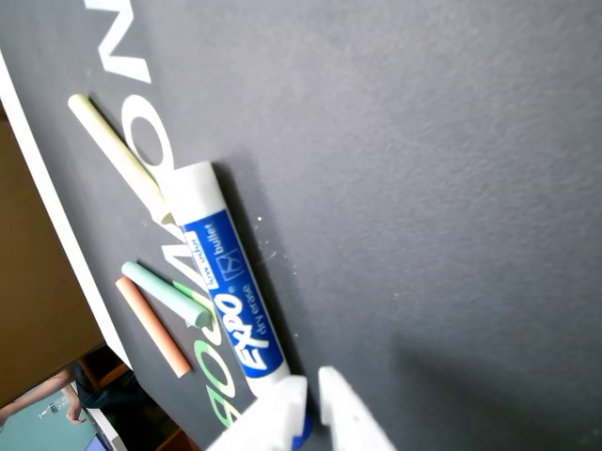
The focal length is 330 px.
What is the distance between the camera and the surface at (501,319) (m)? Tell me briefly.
0.071 meters.
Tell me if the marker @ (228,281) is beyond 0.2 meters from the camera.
No
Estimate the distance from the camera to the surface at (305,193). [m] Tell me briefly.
I'd estimate 0.093 meters.
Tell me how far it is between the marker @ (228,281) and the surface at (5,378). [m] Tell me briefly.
They're about 0.521 meters apart.
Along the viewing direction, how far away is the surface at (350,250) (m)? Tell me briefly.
That's 0.091 meters.
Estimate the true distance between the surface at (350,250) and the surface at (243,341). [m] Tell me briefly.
Roughly 0.057 meters in a straight line.
